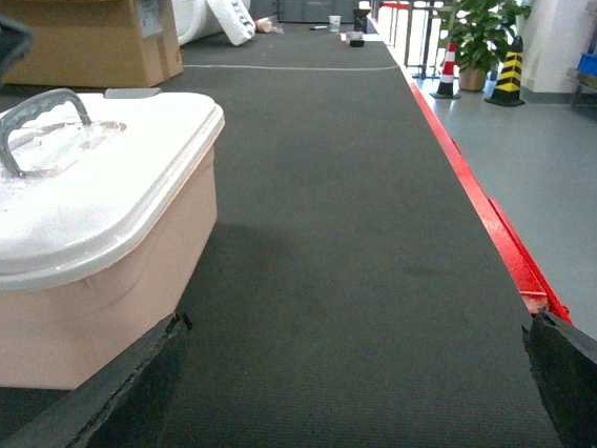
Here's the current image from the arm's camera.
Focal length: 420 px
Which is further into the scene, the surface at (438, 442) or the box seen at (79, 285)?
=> the surface at (438, 442)
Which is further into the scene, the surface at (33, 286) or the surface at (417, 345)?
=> the surface at (417, 345)
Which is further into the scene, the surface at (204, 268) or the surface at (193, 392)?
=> the surface at (204, 268)
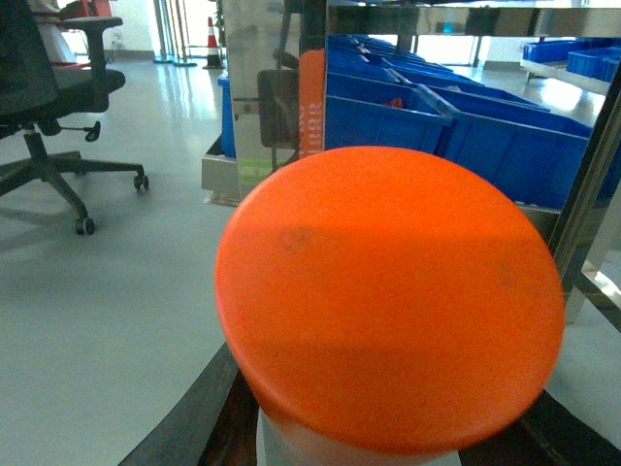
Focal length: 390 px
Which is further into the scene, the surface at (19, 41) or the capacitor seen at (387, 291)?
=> the surface at (19, 41)
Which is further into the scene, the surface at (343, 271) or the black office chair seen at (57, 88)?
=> the black office chair seen at (57, 88)
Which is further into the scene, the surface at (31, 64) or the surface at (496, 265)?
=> the surface at (31, 64)
